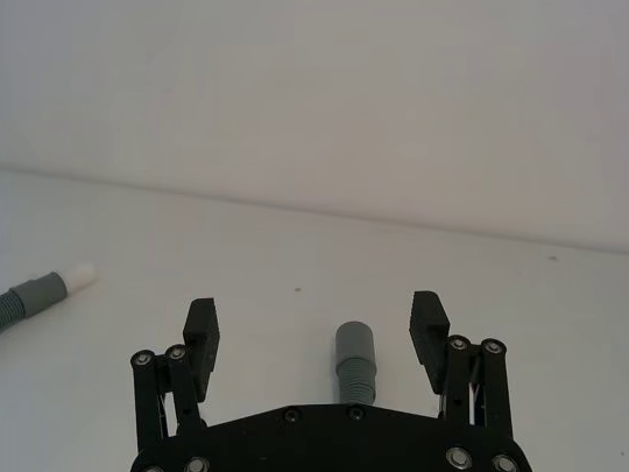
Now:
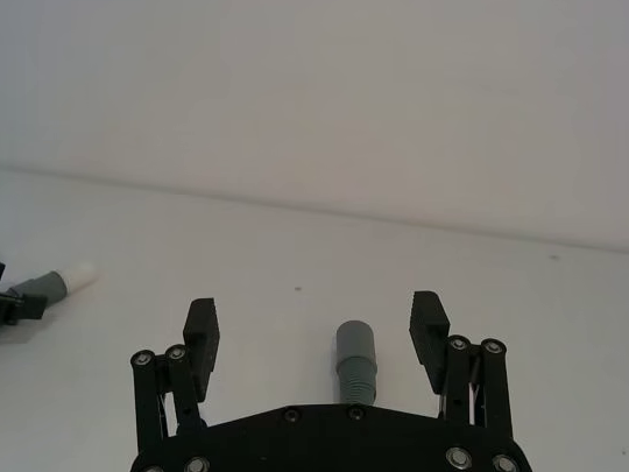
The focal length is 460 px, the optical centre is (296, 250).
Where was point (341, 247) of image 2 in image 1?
[341, 248]
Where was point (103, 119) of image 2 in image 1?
[102, 120]
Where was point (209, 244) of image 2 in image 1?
[208, 244]
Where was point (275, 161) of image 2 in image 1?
[274, 162]
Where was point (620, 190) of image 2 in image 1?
[618, 191]
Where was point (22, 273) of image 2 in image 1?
[22, 275]
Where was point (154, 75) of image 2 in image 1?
[153, 76]
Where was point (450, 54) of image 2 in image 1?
[449, 55]
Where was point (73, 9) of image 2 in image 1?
[73, 11]
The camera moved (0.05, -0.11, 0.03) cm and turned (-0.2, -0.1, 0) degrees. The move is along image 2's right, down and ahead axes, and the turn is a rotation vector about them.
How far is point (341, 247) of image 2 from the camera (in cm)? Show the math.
Match in image 1: (341, 248)
Lens distortion: small
Corrected for the turn = (341, 248) rotated by (0.2, 0.1, 0) degrees = (342, 246)
Parallax in x = 342 - 341 = 1 px, too small to triangulate
Estimated depth ≈ 48.4 cm
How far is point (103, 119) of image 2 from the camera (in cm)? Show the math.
Match in image 1: (102, 120)
Lens distortion: small
Corrected for the turn = (102, 120) rotated by (0.2, 0.1, 0) degrees = (103, 118)
Parallax in y = 118 - 119 = -1 px, too small to triangulate
Estimated depth ≈ 57.5 cm
